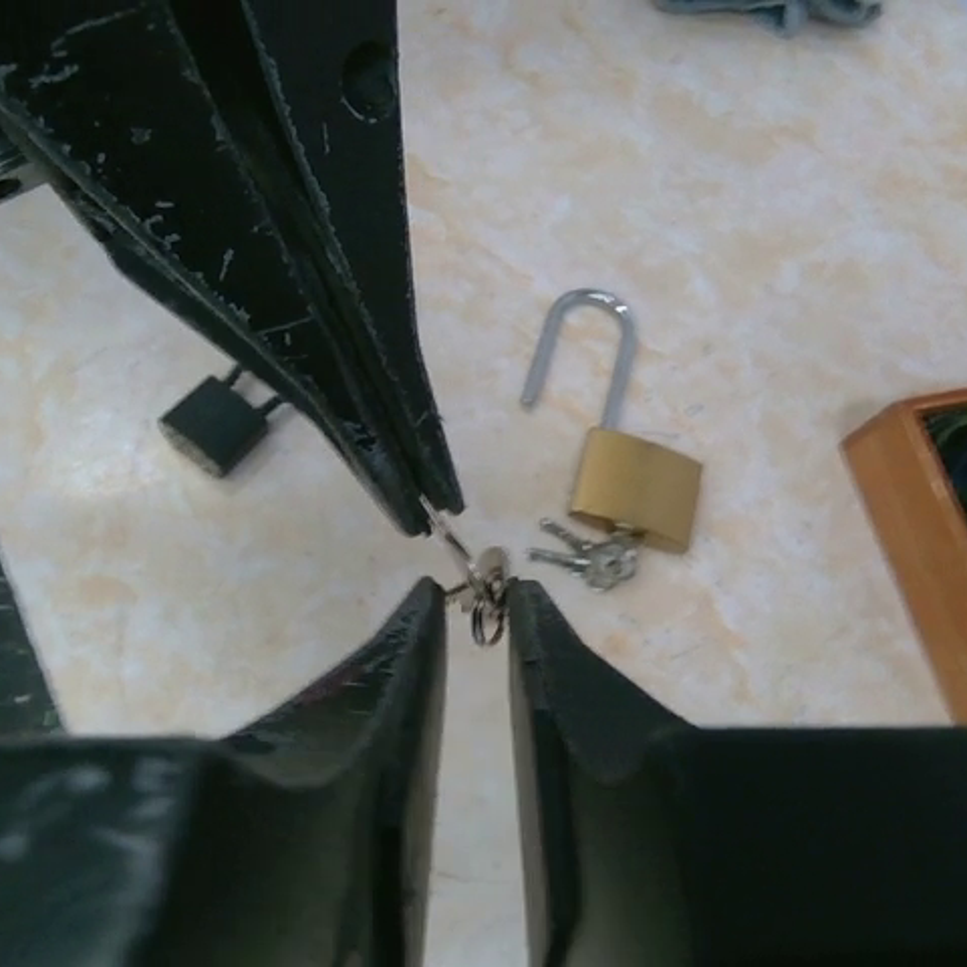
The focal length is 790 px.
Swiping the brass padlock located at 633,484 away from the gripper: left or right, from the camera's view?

right

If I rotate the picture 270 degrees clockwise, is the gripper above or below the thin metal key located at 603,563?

below

